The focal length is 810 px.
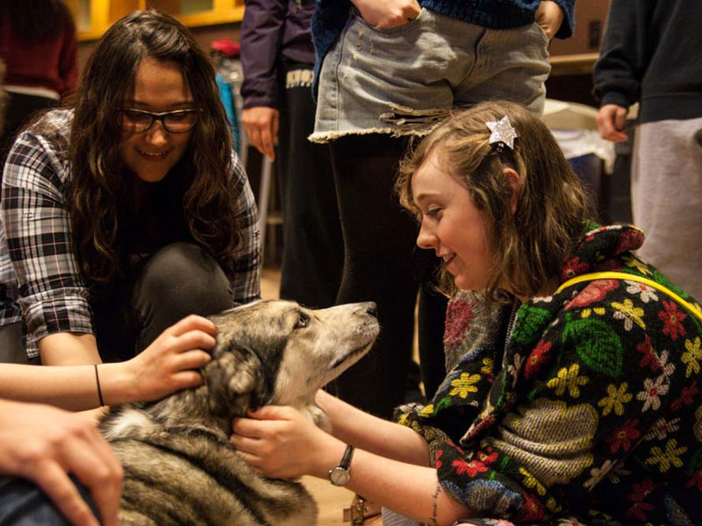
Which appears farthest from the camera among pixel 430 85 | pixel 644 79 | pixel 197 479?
pixel 644 79

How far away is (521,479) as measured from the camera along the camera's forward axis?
1341 millimetres

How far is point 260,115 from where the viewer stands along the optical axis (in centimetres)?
254

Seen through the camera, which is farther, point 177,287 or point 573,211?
point 177,287

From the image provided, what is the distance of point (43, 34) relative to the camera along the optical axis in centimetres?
283

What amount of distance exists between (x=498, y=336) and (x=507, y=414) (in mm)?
306

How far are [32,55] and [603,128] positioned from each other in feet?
6.53

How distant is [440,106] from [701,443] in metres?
0.91

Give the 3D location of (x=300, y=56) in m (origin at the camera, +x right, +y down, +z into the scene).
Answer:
(-0.16, -0.67, 2.66)

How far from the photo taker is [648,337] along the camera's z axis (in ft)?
4.25

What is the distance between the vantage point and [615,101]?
2.57 metres

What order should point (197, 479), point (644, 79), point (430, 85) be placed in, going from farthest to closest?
point (644, 79), point (430, 85), point (197, 479)

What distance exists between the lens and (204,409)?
57.3 inches

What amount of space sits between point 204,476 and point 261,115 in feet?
4.56

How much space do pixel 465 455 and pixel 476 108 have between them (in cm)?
66

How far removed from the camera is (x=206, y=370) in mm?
1457

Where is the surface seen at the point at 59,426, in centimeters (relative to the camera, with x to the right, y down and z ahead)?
(-30, 17, 84)

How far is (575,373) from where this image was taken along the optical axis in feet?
4.24

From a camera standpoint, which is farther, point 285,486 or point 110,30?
point 110,30

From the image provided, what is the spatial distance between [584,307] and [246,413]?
24.5 inches

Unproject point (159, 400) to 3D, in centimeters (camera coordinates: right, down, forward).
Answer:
(-35, 25, 148)

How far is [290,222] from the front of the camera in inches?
111

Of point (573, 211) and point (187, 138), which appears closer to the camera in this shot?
point (573, 211)
